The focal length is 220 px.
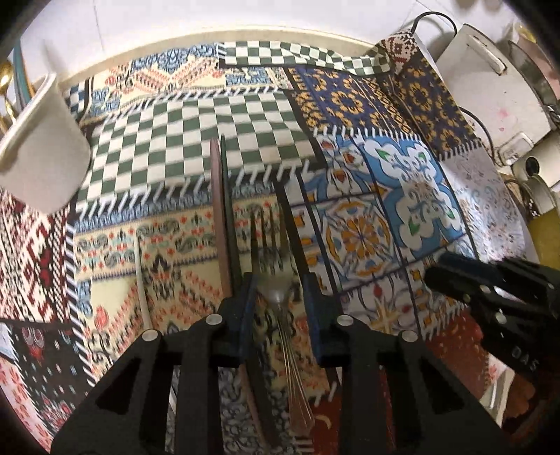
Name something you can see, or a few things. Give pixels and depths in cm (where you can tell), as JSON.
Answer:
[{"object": "pale chopstick", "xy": [139, 280], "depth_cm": 11.3}, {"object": "cable", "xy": [483, 126]}, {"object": "white utensil cup", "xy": [39, 147]}, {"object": "brown chopstick", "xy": [219, 210], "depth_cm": 13.9}, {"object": "silver fork", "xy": [277, 291], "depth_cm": 13.0}]

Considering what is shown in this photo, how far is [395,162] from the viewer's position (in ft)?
0.620

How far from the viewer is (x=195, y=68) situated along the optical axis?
0.596ft

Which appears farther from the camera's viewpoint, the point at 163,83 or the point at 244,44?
the point at 244,44

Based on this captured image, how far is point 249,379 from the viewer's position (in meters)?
0.106

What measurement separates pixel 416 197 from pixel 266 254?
6.11 inches

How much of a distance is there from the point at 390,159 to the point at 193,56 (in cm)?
25.0

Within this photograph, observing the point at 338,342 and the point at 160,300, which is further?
the point at 160,300

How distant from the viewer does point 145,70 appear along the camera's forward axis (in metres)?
0.163

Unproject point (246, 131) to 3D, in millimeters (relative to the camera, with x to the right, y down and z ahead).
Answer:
(-28, -79, 166)

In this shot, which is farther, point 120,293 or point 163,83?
point 163,83

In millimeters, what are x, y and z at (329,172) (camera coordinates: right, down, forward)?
(39, -43, 166)

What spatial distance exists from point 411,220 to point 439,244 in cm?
4.4

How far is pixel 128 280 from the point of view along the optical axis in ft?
0.364

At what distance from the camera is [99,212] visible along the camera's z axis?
0.391 feet

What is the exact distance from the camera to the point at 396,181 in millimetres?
180

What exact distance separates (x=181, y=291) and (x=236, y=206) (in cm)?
6.7

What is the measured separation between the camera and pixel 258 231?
5.52 inches
